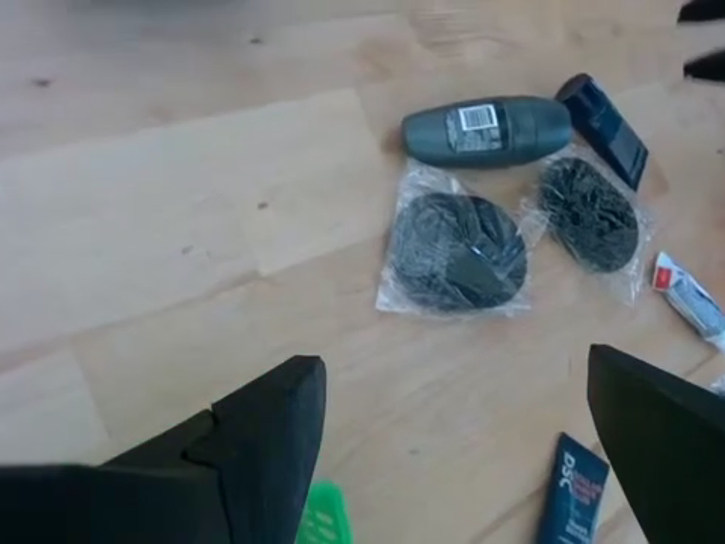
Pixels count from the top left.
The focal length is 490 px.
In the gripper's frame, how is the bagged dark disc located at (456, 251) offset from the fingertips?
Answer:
19mm to the right, 33mm down and 193mm forward
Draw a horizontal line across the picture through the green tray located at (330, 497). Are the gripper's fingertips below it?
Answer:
no
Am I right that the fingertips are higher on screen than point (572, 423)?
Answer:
yes
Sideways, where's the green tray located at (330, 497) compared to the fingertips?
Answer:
43mm to the left
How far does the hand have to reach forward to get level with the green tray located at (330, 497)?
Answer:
62mm
